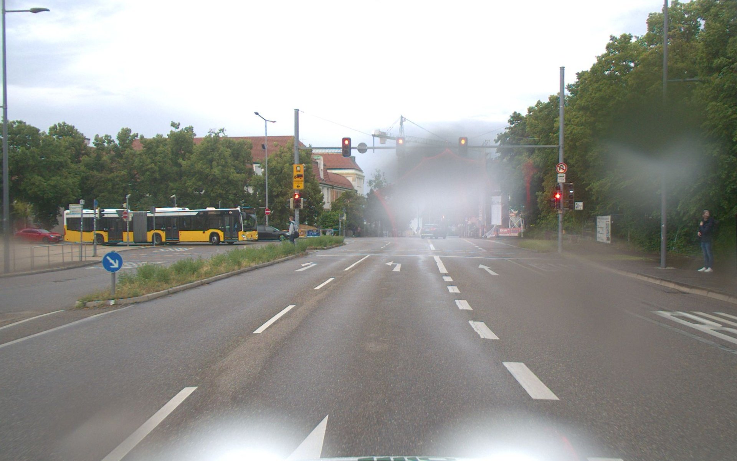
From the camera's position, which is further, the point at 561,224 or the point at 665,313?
the point at 561,224

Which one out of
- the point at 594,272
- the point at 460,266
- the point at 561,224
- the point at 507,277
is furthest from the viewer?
the point at 561,224

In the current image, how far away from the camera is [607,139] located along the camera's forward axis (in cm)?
3543

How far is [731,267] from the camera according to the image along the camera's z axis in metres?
21.0

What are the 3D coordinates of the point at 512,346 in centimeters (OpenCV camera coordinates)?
(179, 147, 803)

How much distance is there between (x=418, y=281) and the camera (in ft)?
54.8

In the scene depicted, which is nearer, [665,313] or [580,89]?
[665,313]

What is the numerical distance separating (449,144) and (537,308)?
2441 centimetres

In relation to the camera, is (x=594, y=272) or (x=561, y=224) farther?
(x=561, y=224)

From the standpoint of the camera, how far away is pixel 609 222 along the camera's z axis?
40.8 meters

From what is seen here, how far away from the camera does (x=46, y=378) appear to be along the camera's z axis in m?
6.33

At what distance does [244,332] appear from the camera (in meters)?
8.65

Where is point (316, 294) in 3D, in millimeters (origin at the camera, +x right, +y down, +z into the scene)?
(-1249, 1395, 13331)

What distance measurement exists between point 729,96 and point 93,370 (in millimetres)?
26410

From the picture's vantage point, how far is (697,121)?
77.7 ft

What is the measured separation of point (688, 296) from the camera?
14.5 meters

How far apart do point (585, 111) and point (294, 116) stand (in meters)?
17.2

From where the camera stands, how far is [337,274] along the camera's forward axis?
18.7 m

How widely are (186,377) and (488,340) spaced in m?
4.05

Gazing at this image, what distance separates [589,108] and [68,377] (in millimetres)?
36343

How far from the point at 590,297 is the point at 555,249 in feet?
76.2

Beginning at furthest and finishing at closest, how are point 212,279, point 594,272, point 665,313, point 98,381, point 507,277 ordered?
point 594,272 → point 507,277 → point 212,279 → point 665,313 → point 98,381

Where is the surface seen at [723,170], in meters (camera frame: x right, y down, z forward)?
(12.73, -1.95, 22.61)
